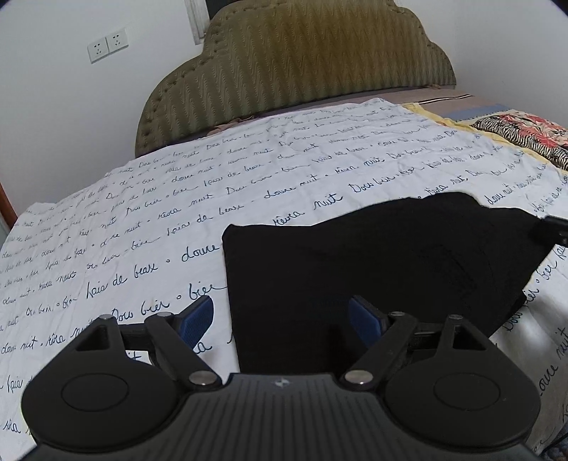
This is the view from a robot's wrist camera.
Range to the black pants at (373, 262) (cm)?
25 cm

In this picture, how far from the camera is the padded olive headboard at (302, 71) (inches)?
42 in

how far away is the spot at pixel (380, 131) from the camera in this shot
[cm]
57 cm

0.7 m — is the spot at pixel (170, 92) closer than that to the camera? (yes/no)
no

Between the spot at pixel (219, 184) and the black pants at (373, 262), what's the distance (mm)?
320 mm

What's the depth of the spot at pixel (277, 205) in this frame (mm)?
370 mm

